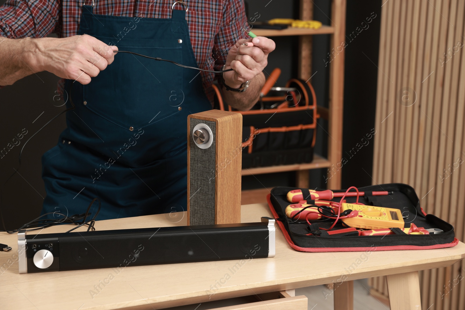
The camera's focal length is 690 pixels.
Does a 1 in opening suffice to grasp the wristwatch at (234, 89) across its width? No.
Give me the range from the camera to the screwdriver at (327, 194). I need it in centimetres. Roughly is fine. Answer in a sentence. Seen from the camera, the screwdriver at (327, 194) lies at a depth of 139 cm.
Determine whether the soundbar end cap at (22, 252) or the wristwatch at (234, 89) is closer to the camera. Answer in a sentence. Looking at the soundbar end cap at (22, 252) and the wristwatch at (234, 89), the camera sits closer to the soundbar end cap.
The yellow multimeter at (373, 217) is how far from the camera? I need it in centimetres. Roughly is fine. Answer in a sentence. The range from the camera to the yellow multimeter at (373, 217) is 127 cm.
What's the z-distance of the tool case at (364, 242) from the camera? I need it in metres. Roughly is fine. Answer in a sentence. In camera coordinates, the tool case at (364, 242) has a depth of 1.21 m.
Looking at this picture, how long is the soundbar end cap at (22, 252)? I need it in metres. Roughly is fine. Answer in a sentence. The longest visible dimension of the soundbar end cap at (22, 252) is 0.07 m.
